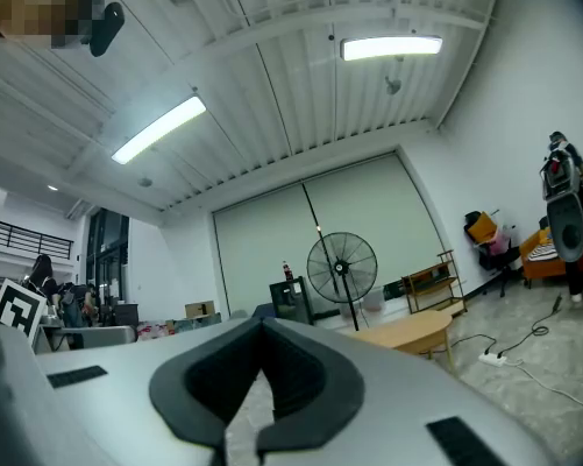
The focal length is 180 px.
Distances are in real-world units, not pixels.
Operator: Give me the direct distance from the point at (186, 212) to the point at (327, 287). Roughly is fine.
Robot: 2.7 metres
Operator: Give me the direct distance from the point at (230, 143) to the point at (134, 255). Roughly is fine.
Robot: 3.3 metres
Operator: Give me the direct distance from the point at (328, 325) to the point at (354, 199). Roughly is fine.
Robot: 1.9 metres
